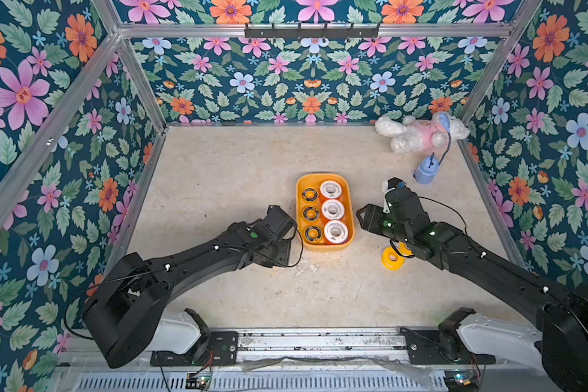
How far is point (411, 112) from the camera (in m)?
1.222
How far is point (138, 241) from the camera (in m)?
0.938
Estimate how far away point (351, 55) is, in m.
1.042
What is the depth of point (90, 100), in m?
0.865
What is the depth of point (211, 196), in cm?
102.8
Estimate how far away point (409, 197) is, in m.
0.646
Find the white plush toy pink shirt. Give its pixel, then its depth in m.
(408, 134), 1.057 m
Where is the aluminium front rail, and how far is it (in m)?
(258, 348), 0.766 m
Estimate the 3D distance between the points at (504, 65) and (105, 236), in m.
1.354
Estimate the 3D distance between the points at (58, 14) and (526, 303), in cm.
109.7
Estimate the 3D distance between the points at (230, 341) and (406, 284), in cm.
47.9
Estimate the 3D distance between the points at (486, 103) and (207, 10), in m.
0.985
